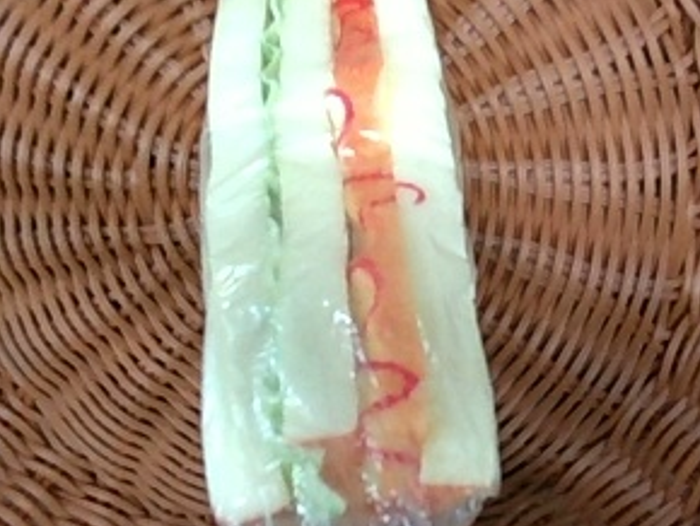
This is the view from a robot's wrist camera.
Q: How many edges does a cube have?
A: Twelve
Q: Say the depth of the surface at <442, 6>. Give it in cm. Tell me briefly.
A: Approximately 25.2 centimeters.
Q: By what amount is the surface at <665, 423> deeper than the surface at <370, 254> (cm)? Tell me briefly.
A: Roughly 7.0 centimeters farther from the camera.
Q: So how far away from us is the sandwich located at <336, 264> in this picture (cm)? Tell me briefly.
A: I'd estimate 17.3 centimeters.
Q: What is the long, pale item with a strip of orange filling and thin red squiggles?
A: A wrapped sandwich
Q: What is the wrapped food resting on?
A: A brown woven wicker surface
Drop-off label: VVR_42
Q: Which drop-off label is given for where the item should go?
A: The drop-off label given is VVR_42.
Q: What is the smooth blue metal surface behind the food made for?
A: It isn't blue metal; it's brown and woven.
